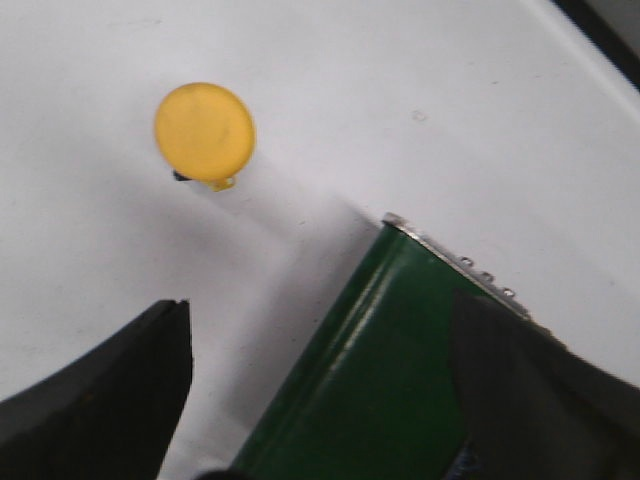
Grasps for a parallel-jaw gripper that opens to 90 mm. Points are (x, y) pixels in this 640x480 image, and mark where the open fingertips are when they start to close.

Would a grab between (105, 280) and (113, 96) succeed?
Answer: No

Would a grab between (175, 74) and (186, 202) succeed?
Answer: Yes

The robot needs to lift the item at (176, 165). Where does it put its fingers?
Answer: [[132, 112], [269, 162]]

